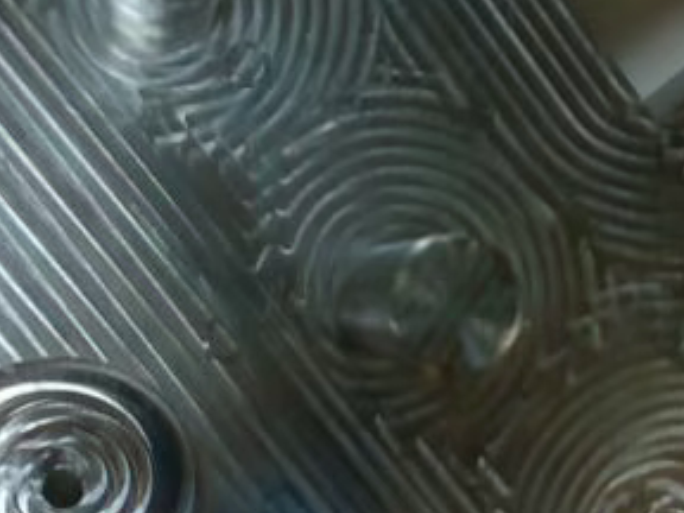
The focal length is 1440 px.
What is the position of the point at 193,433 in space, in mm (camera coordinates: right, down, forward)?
(-21, 25, 208)

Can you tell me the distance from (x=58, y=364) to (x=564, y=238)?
75mm

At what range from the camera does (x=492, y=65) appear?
0.21 meters

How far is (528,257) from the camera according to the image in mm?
215

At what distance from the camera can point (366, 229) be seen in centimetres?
21.1

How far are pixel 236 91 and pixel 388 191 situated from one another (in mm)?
26

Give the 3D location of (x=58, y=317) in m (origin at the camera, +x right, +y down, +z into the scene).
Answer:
(-0.039, 0.008, 0.205)

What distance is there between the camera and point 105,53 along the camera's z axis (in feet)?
0.68

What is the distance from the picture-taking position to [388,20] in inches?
8.34

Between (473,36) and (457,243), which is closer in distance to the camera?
(457,243)

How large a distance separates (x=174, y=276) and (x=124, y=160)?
18mm

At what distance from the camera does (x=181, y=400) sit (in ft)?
0.68

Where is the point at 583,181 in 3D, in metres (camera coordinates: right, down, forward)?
(0.036, -0.011, 0.215)

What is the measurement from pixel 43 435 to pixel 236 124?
51 millimetres

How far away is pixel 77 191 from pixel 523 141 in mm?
65

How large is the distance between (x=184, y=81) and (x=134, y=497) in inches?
2.34

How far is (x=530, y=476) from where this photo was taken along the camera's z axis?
0.21 meters

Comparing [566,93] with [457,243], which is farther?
[566,93]

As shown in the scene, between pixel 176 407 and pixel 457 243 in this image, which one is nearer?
pixel 457 243

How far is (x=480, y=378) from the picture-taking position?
213mm

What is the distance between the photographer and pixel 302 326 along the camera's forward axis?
0.688ft
